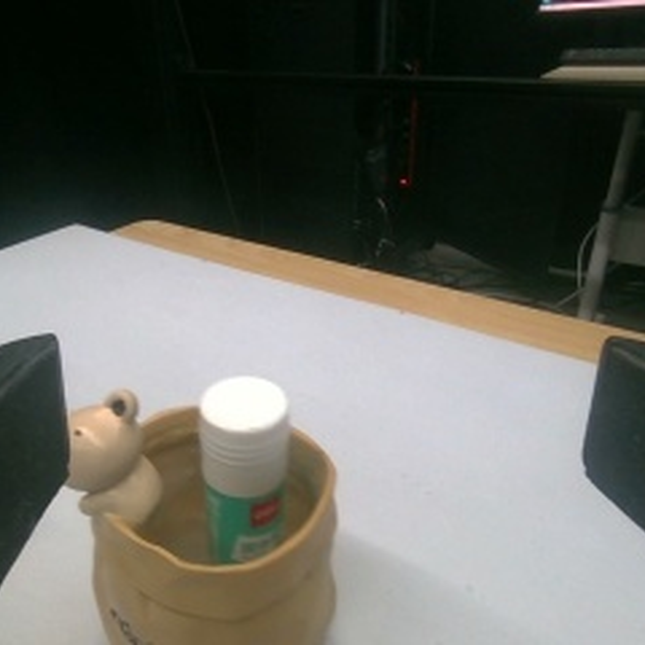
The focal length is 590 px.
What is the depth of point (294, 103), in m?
1.478
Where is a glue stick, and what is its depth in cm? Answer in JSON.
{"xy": [243, 425], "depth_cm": 15.7}
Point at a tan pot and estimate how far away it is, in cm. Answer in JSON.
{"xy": [176, 600], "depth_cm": 15.9}
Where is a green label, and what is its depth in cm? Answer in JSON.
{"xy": [245, 517], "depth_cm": 17.3}
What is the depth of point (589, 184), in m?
1.608
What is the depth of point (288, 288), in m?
0.481
